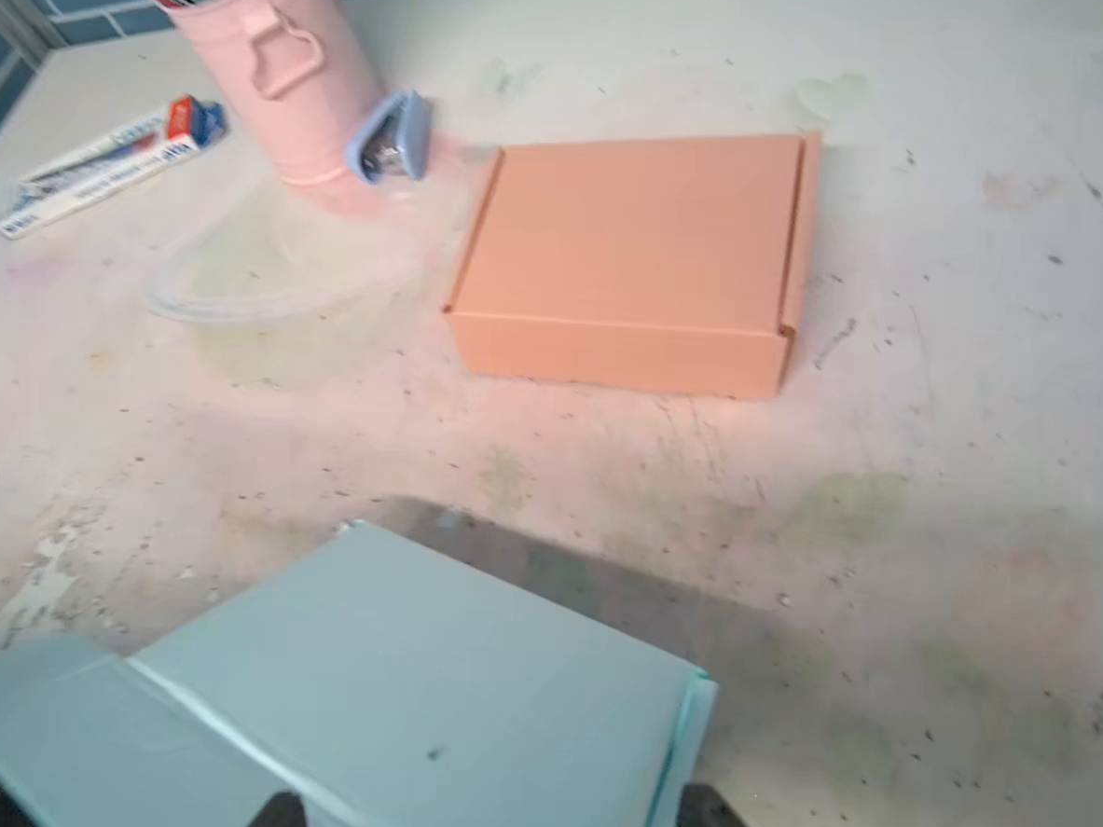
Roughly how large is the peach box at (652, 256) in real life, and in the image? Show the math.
Real size ~ 14.9 cm
Opposite edges: (468, 244), (806, 267)
Size in the image = sqrt((806 - 468)**2 + (267 - 244)**2) = 339 px
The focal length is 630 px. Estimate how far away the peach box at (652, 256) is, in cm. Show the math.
Depth = focal length * real size / size in the image = 630 * 14.9 / 339 = 27.7 cm
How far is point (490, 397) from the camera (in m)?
0.322
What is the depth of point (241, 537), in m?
0.332
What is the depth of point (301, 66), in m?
0.368
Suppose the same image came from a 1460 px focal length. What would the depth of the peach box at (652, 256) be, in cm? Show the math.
Depth = focal length * real size / size in the image = 1460 * 14.9 / 339 = 64.2 cm
